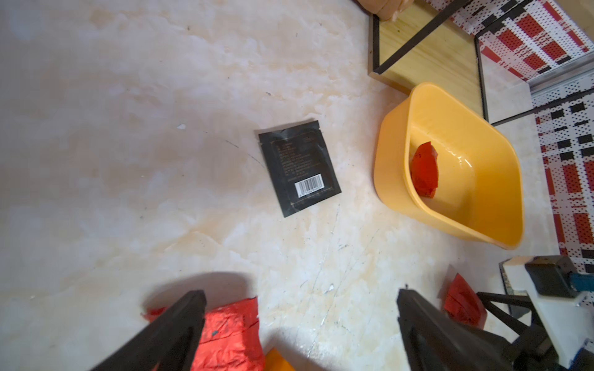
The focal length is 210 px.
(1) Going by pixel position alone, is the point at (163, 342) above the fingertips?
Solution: no
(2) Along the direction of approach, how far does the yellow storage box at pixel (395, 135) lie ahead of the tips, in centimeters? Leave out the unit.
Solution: 18.4
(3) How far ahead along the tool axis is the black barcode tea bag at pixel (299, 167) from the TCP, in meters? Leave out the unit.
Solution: 0.156
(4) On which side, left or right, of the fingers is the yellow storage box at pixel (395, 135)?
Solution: right
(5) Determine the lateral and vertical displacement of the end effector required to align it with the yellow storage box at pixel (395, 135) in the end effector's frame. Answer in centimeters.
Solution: right 11.5 and up 2.4
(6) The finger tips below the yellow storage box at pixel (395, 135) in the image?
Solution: yes
